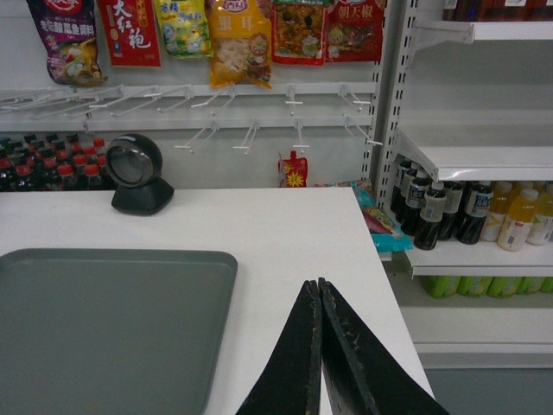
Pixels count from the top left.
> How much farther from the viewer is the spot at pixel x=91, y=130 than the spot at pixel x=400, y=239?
0.148 m
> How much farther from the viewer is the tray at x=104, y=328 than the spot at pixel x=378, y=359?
0.329 m
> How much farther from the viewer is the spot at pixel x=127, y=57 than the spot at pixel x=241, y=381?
0.597 m
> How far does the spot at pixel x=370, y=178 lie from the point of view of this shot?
1.210 m
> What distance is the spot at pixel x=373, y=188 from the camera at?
1.229 m
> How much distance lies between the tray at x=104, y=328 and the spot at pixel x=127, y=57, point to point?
0.806 m
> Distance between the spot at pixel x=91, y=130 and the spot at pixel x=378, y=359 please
1.205 m
